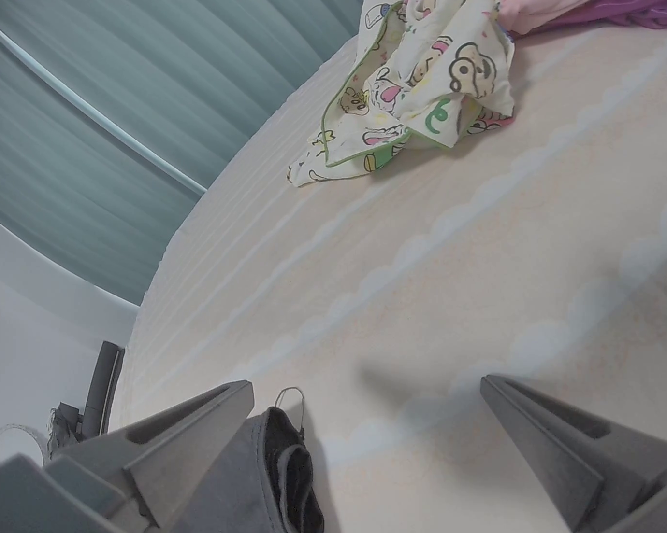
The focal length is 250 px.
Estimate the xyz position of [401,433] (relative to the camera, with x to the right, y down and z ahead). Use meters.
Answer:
(0.029, 0.076, 0.098)

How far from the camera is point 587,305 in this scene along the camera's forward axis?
2.63 inches

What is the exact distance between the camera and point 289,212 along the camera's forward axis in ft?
0.94

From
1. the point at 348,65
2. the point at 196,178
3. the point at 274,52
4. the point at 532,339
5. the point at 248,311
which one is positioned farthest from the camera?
the point at 196,178

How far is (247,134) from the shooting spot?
1.32 m

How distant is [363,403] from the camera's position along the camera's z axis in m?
0.12

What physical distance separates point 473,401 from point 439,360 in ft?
0.08

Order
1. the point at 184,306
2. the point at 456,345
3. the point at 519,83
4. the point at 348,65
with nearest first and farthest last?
the point at 456,345
the point at 519,83
the point at 184,306
the point at 348,65

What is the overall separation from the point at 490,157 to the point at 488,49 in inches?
2.66

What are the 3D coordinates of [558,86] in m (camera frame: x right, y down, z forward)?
(0.155, -0.128, 0.108)

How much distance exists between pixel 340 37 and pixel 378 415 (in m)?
1.54

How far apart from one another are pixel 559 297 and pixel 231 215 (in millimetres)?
532

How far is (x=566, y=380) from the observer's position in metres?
0.06

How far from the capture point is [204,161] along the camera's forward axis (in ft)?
4.53

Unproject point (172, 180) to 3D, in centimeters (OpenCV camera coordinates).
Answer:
(-104.7, -53.8, 142.5)

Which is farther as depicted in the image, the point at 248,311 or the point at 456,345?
the point at 248,311

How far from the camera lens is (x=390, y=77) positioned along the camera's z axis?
0.572ft

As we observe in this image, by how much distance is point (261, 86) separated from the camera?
1.14 metres

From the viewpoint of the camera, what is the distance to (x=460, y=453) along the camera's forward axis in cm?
7.8

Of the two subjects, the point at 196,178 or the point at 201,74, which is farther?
the point at 196,178

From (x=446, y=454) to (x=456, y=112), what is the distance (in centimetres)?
17.2

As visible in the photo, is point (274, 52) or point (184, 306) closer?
point (184, 306)

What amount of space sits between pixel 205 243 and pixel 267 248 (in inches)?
13.95
